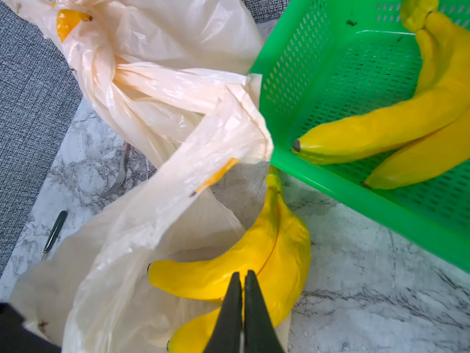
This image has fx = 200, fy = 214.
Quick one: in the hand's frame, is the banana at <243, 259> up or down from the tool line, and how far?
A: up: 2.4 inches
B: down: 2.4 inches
B
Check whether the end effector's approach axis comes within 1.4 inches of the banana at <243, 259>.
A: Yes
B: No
B
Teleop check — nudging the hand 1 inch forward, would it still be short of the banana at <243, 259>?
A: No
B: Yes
B
